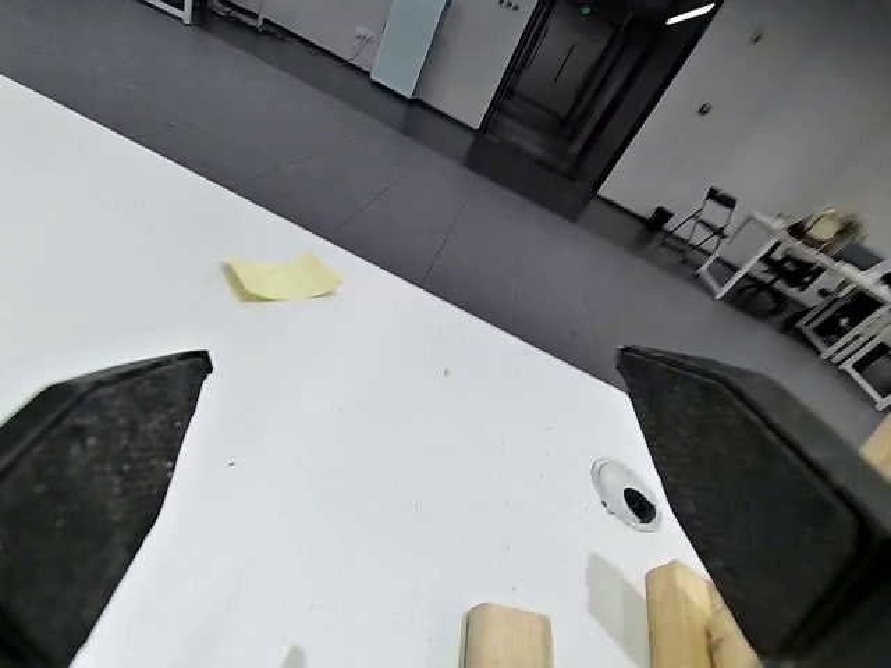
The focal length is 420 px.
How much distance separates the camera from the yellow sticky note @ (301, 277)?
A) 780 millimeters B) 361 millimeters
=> B
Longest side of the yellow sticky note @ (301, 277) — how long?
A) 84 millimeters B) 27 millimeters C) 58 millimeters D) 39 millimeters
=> A
